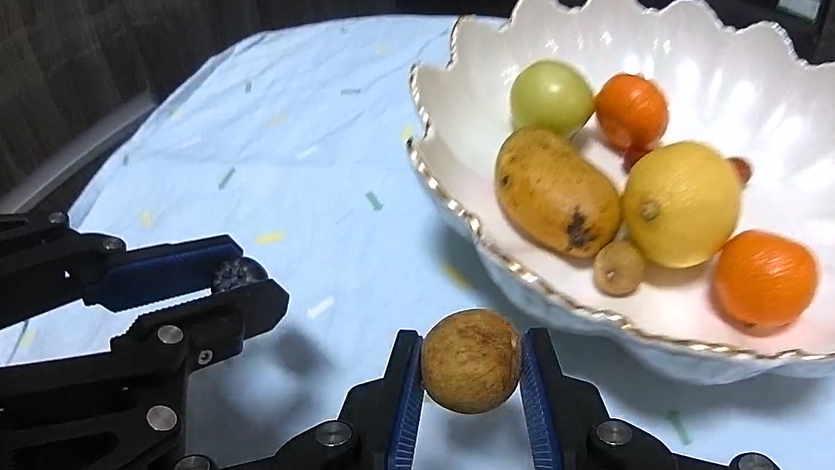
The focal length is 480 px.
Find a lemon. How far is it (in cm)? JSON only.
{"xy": [680, 197], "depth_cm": 17.0}
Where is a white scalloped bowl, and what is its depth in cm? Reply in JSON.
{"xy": [834, 183], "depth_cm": 22.4}
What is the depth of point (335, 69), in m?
0.354
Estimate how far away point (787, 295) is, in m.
0.156
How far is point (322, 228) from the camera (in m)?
0.239
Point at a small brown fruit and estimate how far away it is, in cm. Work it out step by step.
Position in the image: (470, 353)
Edges: (471, 309), (471, 413)
Size in pixels = 413 - 309 = 104 px
Physical size ~ 2.5 cm
Depth = focal length * physical size / size in pixels = 480 * 2.5 / 104 = 11.5 cm
